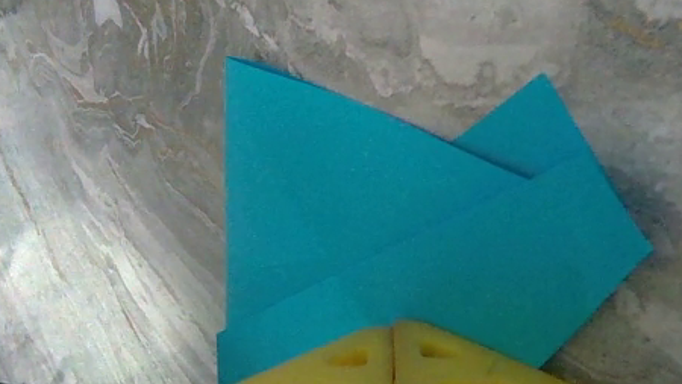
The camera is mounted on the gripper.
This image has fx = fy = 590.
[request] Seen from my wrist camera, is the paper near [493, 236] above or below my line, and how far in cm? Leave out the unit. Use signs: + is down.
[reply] -2.7
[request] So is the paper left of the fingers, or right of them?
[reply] right
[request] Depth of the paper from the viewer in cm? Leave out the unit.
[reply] 7.6
